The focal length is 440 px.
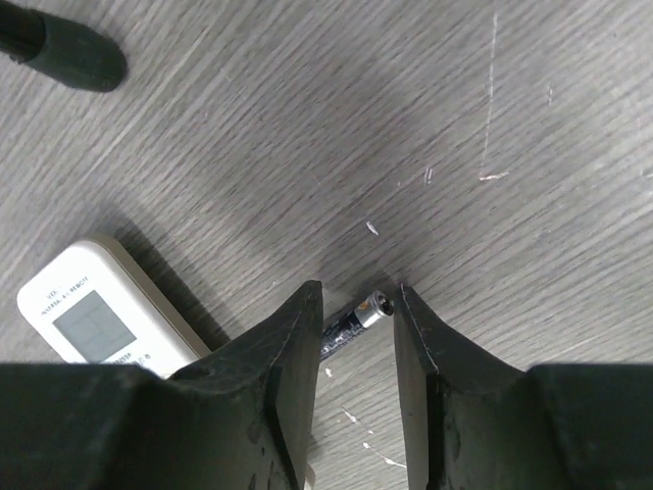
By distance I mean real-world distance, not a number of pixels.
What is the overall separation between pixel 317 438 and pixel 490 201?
123mm

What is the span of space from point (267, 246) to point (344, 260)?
0.092ft

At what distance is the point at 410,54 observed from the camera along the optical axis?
0.122 m

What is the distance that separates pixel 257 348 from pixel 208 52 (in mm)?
95

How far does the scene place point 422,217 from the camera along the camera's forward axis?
0.138 m

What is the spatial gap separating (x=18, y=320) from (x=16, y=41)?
0.139 metres

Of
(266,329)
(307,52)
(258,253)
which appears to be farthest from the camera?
(258,253)

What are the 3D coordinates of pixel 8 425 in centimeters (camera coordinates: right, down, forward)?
(-2.3, 1.3, 3.4)

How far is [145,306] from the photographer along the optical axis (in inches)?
6.24

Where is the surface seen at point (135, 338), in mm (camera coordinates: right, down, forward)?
(-67, 33, 162)

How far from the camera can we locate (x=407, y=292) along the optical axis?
13.4 centimetres

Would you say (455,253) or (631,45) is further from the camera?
(455,253)

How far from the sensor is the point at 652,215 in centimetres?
11.8

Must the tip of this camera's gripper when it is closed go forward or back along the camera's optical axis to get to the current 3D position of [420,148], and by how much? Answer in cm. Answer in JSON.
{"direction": "back", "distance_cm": 1.9}

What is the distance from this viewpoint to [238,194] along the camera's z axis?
6.06 inches

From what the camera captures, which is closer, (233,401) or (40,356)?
(233,401)

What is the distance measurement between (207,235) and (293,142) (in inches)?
1.93

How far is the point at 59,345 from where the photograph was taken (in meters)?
0.175

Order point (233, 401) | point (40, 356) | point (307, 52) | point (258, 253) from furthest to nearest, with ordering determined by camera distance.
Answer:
point (40, 356) > point (258, 253) > point (307, 52) > point (233, 401)

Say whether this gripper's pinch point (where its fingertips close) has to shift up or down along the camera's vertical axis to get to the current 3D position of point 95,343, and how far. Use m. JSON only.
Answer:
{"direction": "down", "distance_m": 0.019}

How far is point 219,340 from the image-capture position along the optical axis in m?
0.182

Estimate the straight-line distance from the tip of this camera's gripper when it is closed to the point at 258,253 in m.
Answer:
0.039

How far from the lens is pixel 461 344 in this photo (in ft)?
0.302

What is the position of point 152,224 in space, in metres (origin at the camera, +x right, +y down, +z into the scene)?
(-0.064, -0.008, 0.169)

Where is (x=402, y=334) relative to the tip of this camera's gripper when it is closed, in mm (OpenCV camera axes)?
(11, 8, -26)

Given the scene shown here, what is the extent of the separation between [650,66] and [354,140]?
81 millimetres

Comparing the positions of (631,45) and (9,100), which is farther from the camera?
(9,100)
